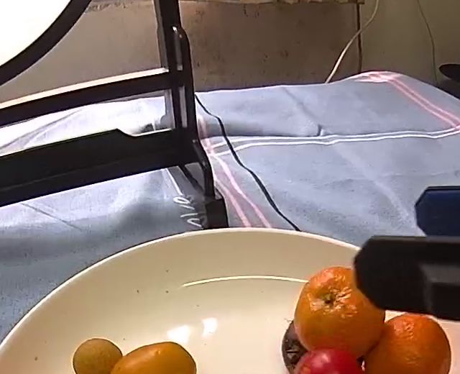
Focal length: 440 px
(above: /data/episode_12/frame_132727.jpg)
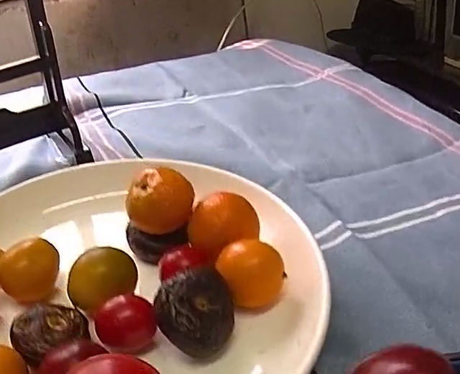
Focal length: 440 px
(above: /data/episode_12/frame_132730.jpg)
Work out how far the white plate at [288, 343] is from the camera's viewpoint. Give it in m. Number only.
0.214

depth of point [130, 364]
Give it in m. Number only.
0.101

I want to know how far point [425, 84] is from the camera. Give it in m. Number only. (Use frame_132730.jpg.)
1.124

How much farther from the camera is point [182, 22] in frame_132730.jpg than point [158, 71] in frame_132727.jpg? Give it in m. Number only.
0.817

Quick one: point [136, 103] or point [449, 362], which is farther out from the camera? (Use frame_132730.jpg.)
point [136, 103]

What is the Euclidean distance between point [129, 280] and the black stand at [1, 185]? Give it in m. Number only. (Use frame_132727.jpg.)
0.156

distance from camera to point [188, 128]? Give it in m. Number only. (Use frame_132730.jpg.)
0.481

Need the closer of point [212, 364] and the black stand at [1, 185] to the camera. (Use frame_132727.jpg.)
point [212, 364]

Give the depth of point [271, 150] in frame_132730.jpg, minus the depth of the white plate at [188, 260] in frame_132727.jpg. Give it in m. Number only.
0.178

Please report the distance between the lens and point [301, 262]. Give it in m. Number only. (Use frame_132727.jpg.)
0.263

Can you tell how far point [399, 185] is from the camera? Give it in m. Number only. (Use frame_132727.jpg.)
0.399

